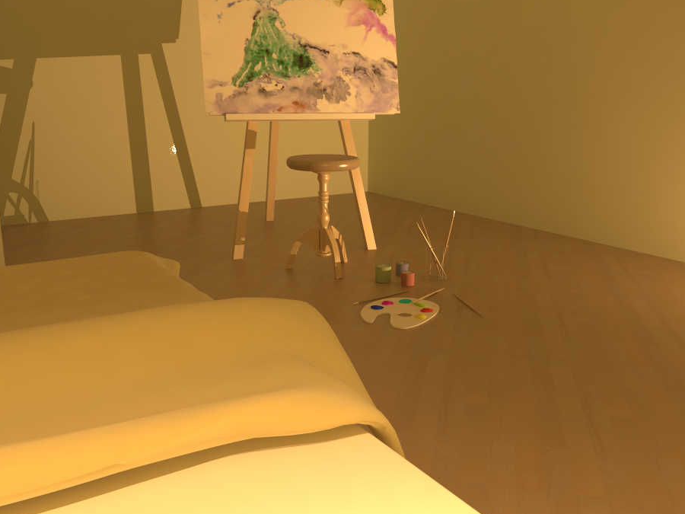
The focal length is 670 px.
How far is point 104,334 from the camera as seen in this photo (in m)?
1.09

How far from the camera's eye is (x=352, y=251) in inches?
146

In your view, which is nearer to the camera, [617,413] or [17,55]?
[617,413]

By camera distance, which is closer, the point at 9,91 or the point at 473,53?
the point at 9,91

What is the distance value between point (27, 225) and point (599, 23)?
3671mm

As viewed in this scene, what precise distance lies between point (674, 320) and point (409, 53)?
3194mm

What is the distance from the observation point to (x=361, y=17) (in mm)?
3620

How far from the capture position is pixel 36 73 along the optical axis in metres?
4.28

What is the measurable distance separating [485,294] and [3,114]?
10.5ft

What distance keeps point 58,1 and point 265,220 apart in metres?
1.88

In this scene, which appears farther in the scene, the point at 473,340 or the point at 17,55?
the point at 17,55

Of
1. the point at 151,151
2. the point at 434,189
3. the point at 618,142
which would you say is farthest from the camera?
the point at 434,189

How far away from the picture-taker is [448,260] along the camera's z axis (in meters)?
3.51

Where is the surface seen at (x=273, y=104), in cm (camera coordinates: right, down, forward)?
(-36, -79, 348)

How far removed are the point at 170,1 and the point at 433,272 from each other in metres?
2.85

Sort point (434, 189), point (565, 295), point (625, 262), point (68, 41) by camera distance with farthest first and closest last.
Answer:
point (434, 189) → point (68, 41) → point (625, 262) → point (565, 295)

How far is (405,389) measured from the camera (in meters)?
2.01

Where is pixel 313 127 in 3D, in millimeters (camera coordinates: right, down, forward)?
(-235, -1042, 5431)

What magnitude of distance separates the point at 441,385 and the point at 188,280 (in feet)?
4.98

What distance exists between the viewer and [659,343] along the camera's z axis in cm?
238

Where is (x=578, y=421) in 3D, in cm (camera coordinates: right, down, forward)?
(64, 44, 182)

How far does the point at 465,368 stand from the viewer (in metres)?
2.16

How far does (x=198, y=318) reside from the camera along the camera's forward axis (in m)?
1.18
